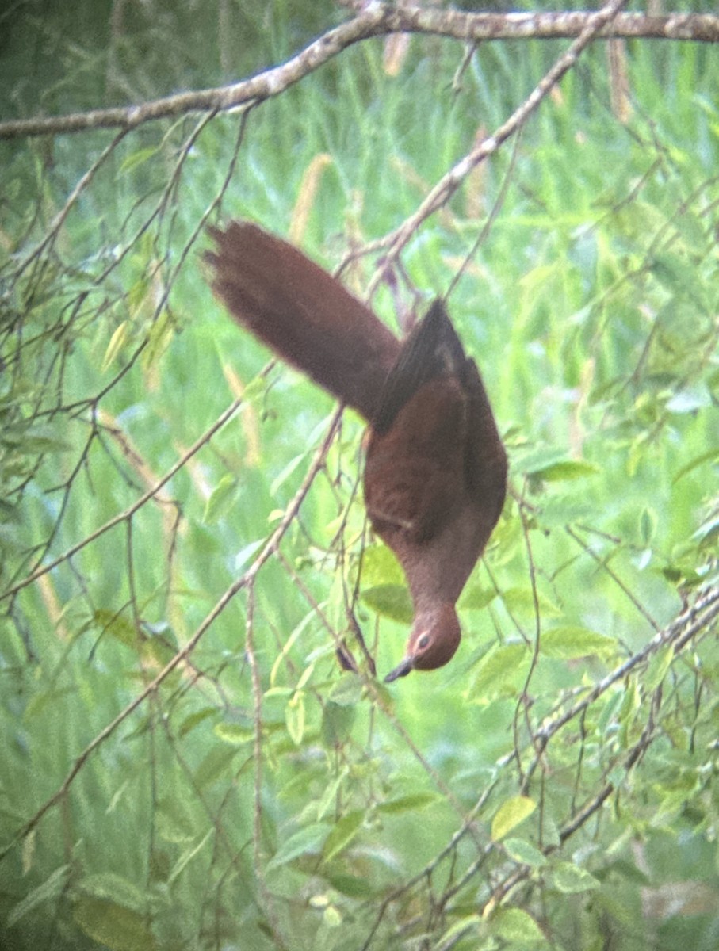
Grasp planning: width of the green leaf at <575, 643>, in m?
Answer: 0.023 m
Grasp planning: width of the brown bird, in m?
Answer: 0.087 m
Looking at this picture, how long is the green leaf at <575, 643>, in m?
Answer: 0.054 m
Taking depth into account, what's the distance between the brown bird at <399, 412> and the green leaf at <575, 643>, in m?
Answer: 0.209 m
